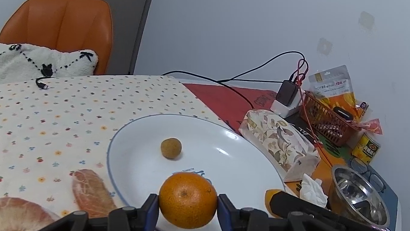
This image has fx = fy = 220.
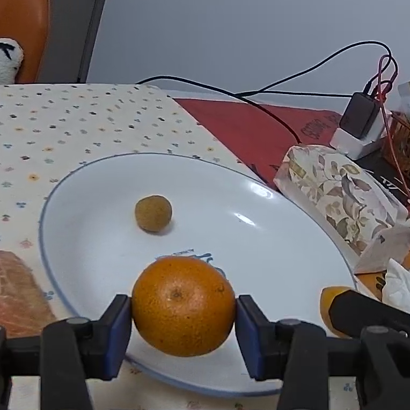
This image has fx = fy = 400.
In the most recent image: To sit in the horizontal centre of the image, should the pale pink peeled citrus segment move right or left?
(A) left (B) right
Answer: B
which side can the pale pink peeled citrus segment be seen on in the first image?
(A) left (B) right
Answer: A
